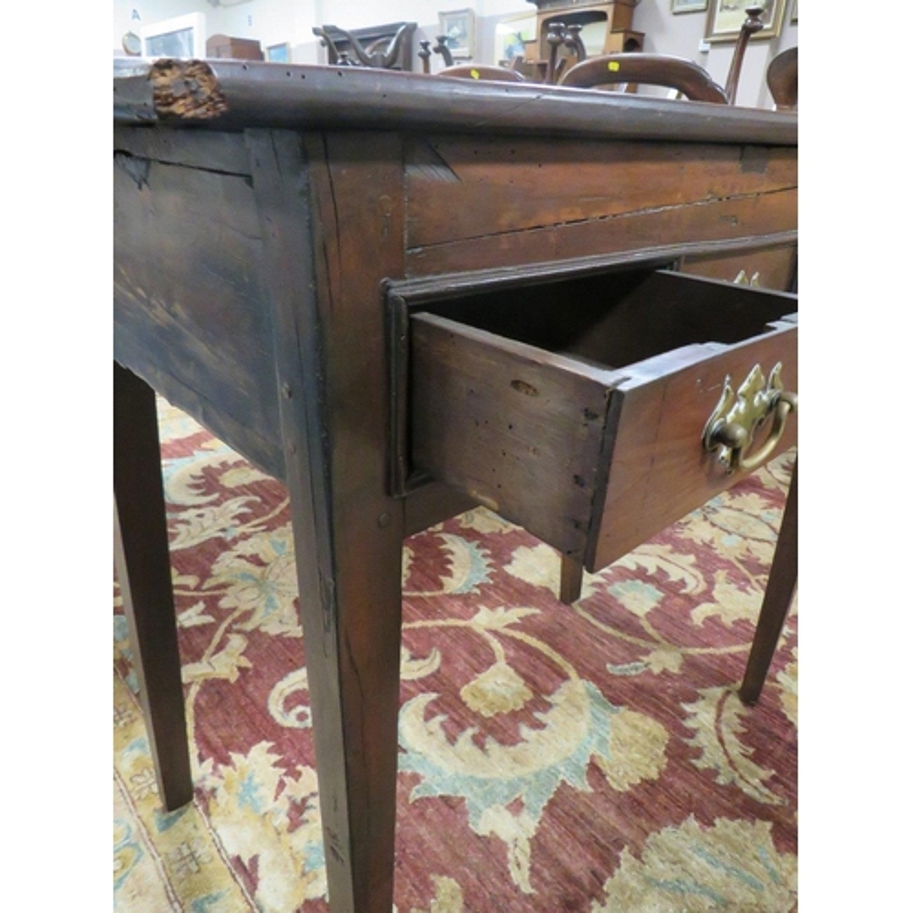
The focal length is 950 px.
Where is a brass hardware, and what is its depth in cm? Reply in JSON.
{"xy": [749, 419], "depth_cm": 72.0}
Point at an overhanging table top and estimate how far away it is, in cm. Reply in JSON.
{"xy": [415, 103], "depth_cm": 61.0}
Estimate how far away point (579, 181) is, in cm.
77.4
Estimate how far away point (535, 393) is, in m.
0.627
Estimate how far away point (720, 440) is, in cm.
68.6
